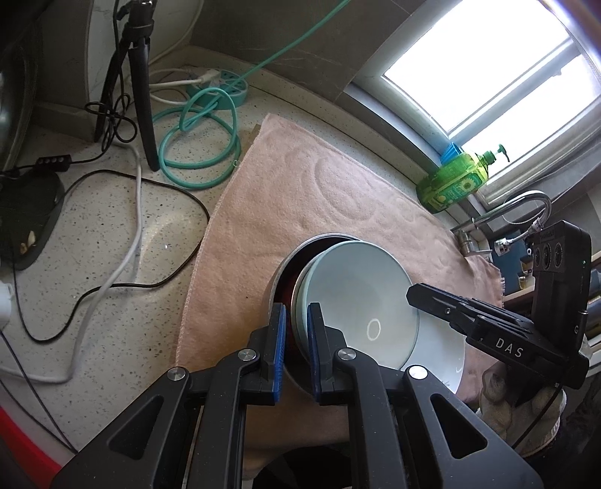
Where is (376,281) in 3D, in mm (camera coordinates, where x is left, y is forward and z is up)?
(-64, 176, -26)

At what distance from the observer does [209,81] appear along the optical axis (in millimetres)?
267

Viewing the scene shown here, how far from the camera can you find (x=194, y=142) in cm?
27.8

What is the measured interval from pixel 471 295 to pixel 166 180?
67.2 cm

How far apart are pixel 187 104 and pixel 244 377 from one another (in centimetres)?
28.7

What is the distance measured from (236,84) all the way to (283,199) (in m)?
0.263

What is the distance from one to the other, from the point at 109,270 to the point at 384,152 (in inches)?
22.67

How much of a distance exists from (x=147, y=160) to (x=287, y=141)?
19.7 cm

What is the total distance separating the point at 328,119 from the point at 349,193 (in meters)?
0.232

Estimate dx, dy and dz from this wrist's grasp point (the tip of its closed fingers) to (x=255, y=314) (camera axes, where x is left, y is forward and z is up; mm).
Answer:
(38, 76, -25)

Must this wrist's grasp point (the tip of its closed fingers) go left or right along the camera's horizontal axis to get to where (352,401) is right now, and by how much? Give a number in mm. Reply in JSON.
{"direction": "right", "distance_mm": 19}

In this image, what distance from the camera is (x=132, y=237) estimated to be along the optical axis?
0.652ft

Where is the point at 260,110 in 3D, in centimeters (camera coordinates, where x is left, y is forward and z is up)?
(6.7, 37.2, 26.0)

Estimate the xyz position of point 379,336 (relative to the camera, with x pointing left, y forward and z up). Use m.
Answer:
(-0.065, 0.163, -0.068)

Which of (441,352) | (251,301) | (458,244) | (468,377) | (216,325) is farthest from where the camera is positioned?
(458,244)

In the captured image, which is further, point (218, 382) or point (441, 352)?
point (441, 352)

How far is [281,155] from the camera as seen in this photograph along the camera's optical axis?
29.4 cm

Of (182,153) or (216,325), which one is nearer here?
(216,325)

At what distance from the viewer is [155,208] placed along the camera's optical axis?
0.730 feet

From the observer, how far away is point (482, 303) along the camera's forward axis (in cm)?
16.3

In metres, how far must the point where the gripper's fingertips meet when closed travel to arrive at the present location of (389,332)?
0.086

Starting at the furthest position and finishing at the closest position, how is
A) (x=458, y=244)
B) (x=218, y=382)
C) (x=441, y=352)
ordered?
(x=458, y=244) > (x=441, y=352) > (x=218, y=382)

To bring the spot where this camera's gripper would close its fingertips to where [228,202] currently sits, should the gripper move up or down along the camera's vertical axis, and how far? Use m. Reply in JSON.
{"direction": "up", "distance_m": 0.083}

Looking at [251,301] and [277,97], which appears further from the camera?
[277,97]

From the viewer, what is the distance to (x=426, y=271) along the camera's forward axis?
1.197ft

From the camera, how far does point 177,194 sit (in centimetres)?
24.1

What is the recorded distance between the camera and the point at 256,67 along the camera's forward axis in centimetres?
28.4
